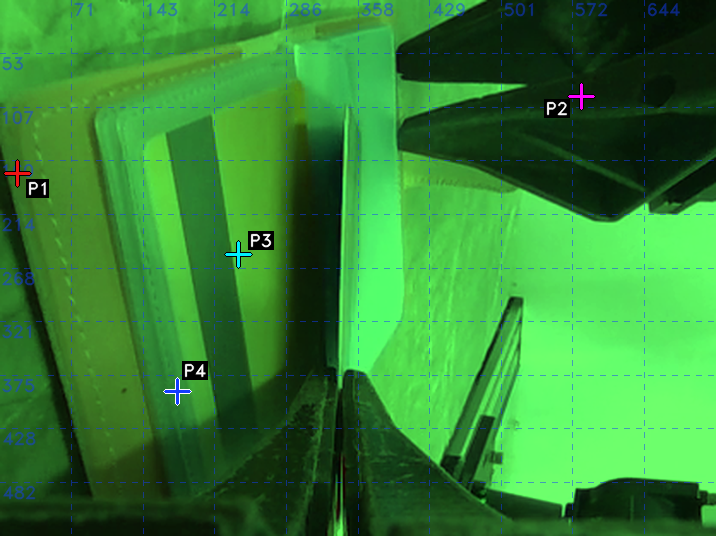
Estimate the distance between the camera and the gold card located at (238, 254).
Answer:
Around 12.5 cm.
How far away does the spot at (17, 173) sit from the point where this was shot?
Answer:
That's 8.5 cm.
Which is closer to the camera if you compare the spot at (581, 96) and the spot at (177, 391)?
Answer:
The spot at (177, 391), I think.
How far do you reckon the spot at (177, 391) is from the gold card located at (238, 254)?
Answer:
Straight line: 2.8 cm.
